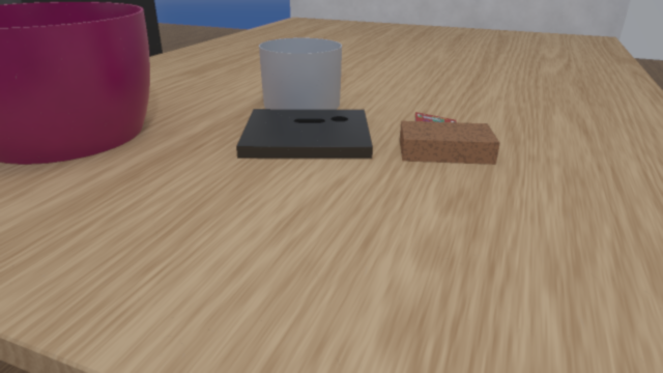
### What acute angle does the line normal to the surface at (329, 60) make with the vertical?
about 90°

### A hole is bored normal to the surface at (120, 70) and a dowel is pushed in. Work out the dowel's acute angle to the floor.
about 4°

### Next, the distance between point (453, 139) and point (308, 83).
about 0.254 m

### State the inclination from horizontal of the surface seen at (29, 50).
about 89°

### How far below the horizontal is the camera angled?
about 27°

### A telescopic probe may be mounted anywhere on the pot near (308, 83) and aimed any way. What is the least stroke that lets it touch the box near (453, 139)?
about 0.156 m

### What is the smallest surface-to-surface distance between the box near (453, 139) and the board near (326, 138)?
about 0.037 m

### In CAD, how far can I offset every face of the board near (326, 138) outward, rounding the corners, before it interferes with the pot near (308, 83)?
about 0.017 m

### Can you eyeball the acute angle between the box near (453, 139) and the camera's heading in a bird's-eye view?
about 86°

